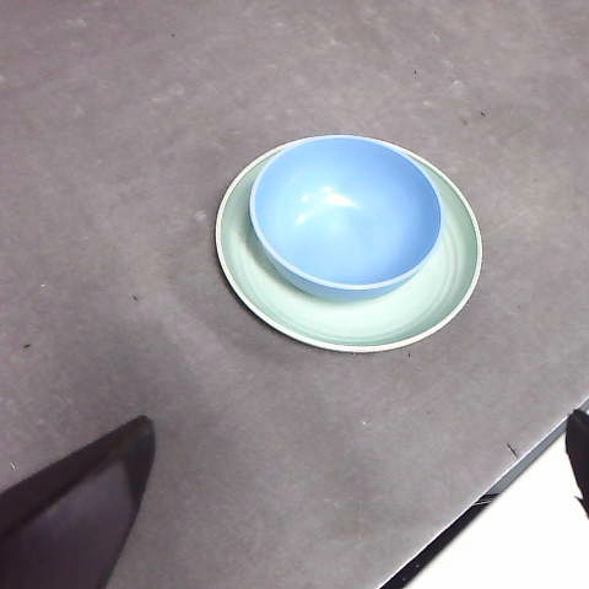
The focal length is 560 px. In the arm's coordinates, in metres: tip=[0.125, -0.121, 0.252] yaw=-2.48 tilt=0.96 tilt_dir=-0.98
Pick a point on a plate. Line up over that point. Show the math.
Plate: at (400, 318)
Going straight down, the gripper lands at: (323, 580)
Offset right in the image ~ 0.049 m
Offset up in the image ~ 0.169 m
Image right, in the arm's axes = (cos(yaw), sin(yaw)) = (cos(-2.48), sin(-2.48)) = (-0.789, -0.614)
Image up, in the arm's axes = (-sin(yaw), cos(yaw)) = (0.614, -0.789)
Move = offset right * image right + offset up * image up = 0.049 * (-0.789, -0.614) + 0.169 * (0.614, -0.789) = (0.065, -0.163) m
Goal = tip + move = (0.125, -0.121) + (0.065, -0.163) = (0.190, -0.284) m
Length of the move = sqrt(0.065**2 + (-0.163)**2) = 0.175 m
Lined up before the move (within 0.02 m)? 0.175 >= 0.02, so no
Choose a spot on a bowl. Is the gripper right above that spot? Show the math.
Bowl: at (346, 211)
Going straight down, the gripper lands at: (323, 580)
Offset right in the image ~ 0.009 m
Offset up in the image ~ 0.262 m
Image right, in the arm's axes = (cos(yaw), sin(yaw)) = (cos(-2.48), sin(-2.48)) = (-0.789, -0.614)
Image up, in the arm's axes = (-sin(yaw), cos(yaw)) = (0.614, -0.789)
Move = offset right * image right + offset up * image up = 0.009 * (-0.789, -0.614) + 0.262 * (0.614, -0.789) = (0.154, -0.212) m
Goal = tip + move = (0.125, -0.121) + (0.154, -0.212) = (0.279, -0.333) m
Length of the move = sqrt(0.154**2 + (-0.212)**2) = 0.262 m
Lined up (within 0.02 m)? 0.262 >= 0.02, so no
